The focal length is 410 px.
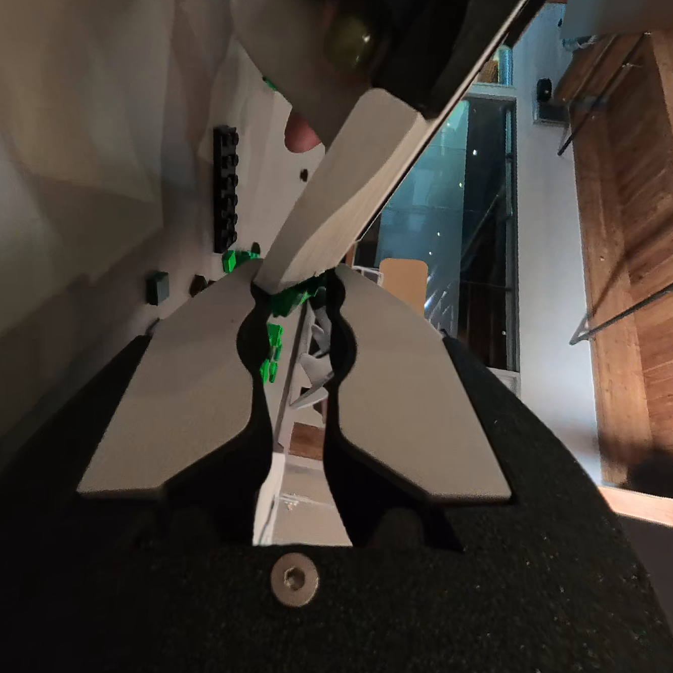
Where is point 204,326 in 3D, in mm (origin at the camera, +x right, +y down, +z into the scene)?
(-32, -3, 95)

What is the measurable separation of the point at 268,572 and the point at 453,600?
0.02m

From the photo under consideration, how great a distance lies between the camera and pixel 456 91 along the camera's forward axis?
0.276 ft

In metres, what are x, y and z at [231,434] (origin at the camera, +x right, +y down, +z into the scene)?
(-0.019, 0.017, 0.071)

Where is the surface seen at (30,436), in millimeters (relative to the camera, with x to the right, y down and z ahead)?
(-55, 18, 70)

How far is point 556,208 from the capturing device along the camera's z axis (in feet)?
15.45

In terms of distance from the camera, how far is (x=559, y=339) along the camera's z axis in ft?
13.85

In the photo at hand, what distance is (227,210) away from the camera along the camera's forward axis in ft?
0.48

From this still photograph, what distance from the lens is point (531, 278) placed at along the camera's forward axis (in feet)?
14.62

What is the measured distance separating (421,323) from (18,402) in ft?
0.27

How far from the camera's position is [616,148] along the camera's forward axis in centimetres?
476.9

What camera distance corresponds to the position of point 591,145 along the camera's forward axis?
492.3 centimetres

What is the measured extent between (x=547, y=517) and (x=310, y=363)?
0.45 m

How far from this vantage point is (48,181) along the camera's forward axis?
0.06 m

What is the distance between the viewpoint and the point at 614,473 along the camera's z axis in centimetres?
380.2
